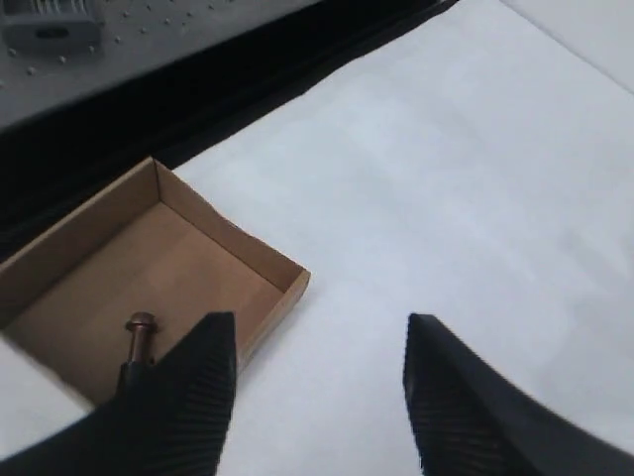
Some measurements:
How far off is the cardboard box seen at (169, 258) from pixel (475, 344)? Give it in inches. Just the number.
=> 10.1
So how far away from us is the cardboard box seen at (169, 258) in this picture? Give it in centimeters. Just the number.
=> 38.2
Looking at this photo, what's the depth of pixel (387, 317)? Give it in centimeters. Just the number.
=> 39.8
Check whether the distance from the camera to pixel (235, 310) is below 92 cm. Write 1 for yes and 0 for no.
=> 1
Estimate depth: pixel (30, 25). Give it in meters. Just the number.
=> 0.382
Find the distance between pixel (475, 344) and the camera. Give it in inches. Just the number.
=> 15.8
